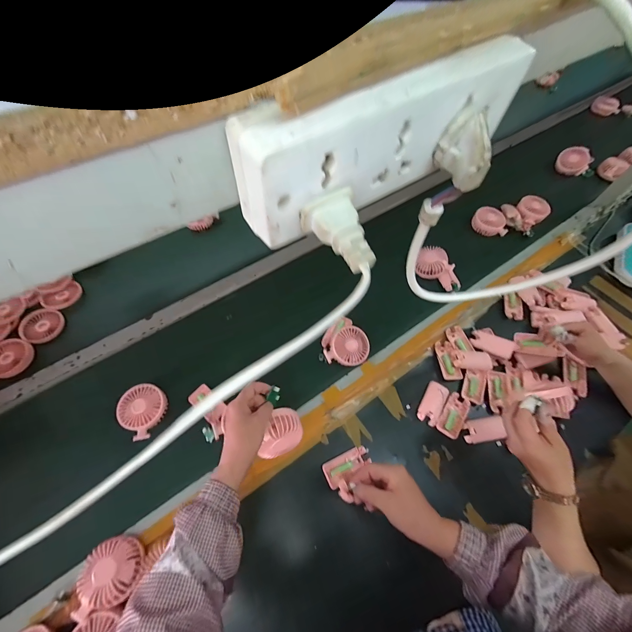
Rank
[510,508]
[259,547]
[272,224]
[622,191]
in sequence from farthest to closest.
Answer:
[622,191], [259,547], [510,508], [272,224]

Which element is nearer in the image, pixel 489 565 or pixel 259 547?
pixel 489 565

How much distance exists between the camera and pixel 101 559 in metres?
0.476

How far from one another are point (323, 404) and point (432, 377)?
0.907 feet

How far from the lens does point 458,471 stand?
1.993ft

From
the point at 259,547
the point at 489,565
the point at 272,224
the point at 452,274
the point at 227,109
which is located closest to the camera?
the point at 227,109

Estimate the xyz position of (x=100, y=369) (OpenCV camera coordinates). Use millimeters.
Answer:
(-557, 138, 756)

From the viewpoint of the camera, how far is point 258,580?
2.111 feet

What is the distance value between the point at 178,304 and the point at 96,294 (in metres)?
0.277

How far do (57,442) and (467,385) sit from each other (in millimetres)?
1029

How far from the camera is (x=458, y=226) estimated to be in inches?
37.37

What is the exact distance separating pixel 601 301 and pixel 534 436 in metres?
0.698

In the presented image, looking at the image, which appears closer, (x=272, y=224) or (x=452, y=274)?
(x=272, y=224)

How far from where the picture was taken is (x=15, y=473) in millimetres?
650

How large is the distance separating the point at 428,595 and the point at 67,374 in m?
0.923

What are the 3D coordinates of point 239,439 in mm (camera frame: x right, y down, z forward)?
(-99, 161, 381)

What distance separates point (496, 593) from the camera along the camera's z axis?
12.71 inches

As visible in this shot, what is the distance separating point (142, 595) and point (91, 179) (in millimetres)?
383

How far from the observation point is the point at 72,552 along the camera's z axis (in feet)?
2.010

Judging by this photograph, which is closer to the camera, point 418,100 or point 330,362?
point 418,100

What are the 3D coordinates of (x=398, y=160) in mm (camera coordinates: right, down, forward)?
(41, -78, 147)

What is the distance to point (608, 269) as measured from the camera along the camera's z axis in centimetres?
86.2

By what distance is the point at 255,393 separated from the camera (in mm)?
454
